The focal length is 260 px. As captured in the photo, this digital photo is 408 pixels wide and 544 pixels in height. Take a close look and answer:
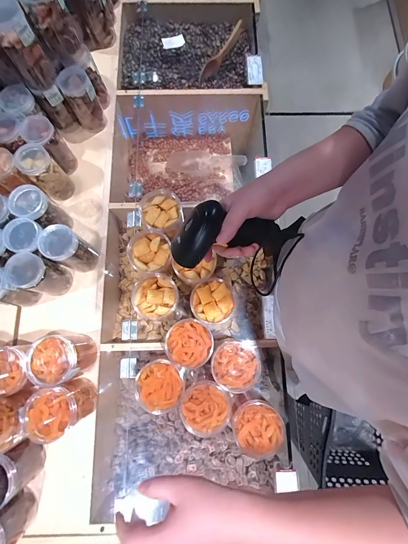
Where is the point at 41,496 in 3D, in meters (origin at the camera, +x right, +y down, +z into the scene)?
(-0.314, 0.433, 0.509)

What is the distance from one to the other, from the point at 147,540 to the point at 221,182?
0.772 metres

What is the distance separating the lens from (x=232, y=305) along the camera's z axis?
48.8 centimetres

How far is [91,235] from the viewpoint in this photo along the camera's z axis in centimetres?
61.2

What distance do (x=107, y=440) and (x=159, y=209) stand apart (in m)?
0.550

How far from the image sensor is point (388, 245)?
23.0 centimetres

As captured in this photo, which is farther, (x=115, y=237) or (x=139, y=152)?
(x=139, y=152)

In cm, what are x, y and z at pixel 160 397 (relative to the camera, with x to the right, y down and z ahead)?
(-7.4, 21.5, 45.1)

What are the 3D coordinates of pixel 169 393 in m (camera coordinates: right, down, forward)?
(-0.059, 0.210, 0.453)

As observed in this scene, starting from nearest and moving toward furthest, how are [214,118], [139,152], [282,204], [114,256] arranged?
[282,204] < [114,256] < [139,152] < [214,118]

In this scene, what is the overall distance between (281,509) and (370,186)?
0.356 m

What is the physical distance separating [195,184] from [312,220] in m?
0.444

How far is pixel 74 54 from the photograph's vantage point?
0.576m

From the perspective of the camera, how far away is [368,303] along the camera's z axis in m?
0.236

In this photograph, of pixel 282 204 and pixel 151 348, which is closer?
pixel 282 204

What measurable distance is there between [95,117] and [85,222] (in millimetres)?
267

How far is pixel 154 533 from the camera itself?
28.1cm

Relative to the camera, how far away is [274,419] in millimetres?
450

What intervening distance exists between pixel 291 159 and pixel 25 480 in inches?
27.37

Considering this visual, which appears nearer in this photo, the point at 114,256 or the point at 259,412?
the point at 259,412

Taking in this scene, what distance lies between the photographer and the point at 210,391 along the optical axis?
1.504 feet

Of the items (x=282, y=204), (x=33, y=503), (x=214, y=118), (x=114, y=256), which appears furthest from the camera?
(x=214, y=118)

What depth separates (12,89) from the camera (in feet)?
1.843
